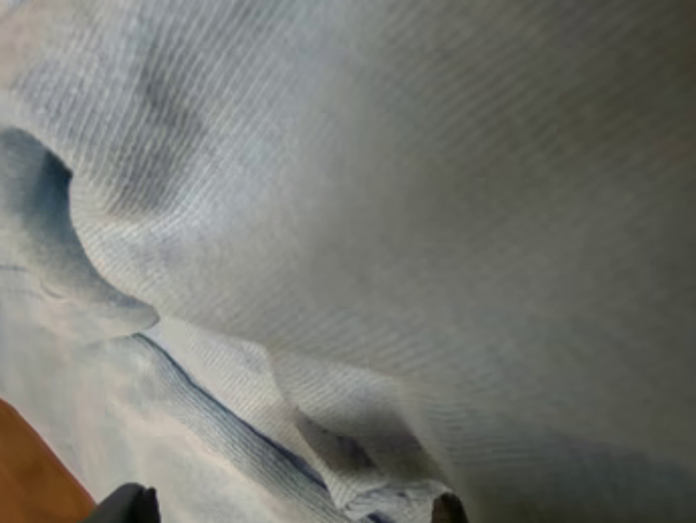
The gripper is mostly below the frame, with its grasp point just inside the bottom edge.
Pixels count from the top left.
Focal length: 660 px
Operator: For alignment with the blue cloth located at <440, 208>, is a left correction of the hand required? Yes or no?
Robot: no
